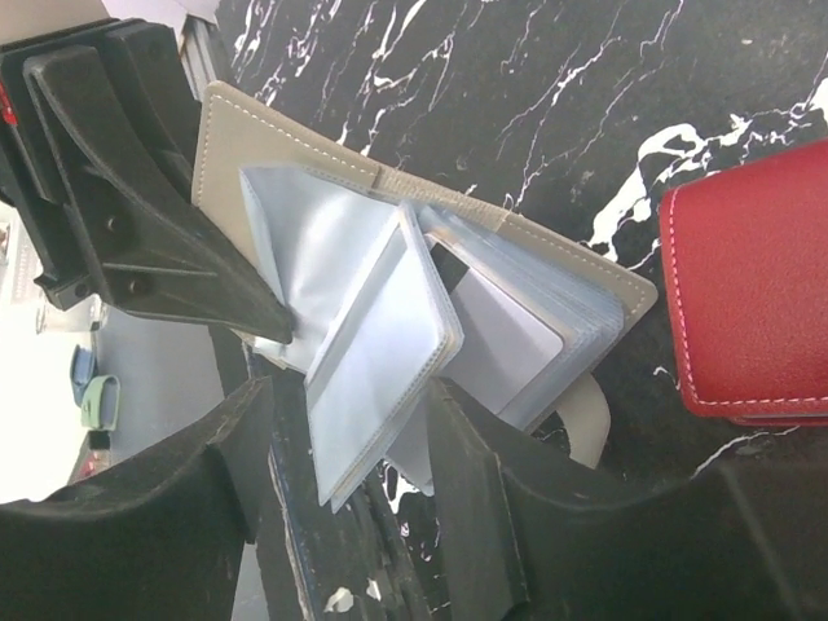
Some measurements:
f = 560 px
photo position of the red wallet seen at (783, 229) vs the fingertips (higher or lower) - Higher.
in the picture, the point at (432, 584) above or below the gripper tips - Below.
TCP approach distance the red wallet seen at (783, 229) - 0.021 meters.
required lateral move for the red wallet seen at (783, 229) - Right.
